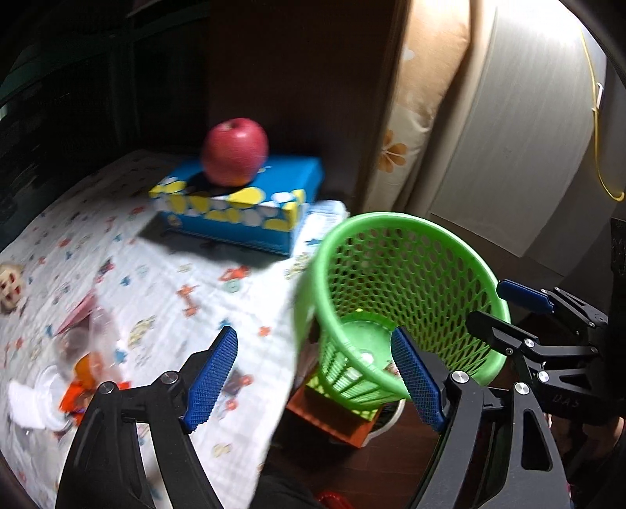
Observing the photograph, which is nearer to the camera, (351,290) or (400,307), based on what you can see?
(351,290)

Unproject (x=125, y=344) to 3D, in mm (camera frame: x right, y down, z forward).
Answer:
(-230, 96, 218)

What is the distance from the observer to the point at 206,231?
326 mm

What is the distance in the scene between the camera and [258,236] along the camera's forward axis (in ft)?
1.007

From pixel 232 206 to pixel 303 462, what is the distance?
0.755m

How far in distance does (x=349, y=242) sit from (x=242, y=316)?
0.175m

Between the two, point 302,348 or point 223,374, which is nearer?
point 223,374

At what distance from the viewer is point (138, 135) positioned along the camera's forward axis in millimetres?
561

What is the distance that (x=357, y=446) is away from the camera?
0.392m

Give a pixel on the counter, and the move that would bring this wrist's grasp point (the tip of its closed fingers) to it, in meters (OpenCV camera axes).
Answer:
(164, 274), offset (-0.206, -0.023, 0.162)

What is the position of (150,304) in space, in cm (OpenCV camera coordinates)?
(-21.0, 5.0, 25.9)

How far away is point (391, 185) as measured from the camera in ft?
2.199

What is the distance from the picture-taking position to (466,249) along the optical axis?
0.314 metres

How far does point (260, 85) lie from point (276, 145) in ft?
0.368

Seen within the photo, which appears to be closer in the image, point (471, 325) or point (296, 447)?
point (471, 325)

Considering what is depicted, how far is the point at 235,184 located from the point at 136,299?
205 mm

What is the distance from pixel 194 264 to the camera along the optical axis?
30.9 cm

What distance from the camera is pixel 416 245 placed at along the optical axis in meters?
0.363

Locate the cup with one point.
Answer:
(366, 358)
